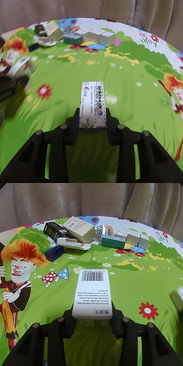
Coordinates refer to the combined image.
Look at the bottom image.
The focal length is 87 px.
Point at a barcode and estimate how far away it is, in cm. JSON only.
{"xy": [92, 276], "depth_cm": 10.9}
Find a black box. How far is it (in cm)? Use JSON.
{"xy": [54, 230], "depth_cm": 21.1}
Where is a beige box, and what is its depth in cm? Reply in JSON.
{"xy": [79, 228], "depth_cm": 21.1}
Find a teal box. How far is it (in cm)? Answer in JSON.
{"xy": [112, 242], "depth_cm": 22.3}
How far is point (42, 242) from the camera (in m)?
0.203
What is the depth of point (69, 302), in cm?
12.9
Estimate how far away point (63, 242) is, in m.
0.196
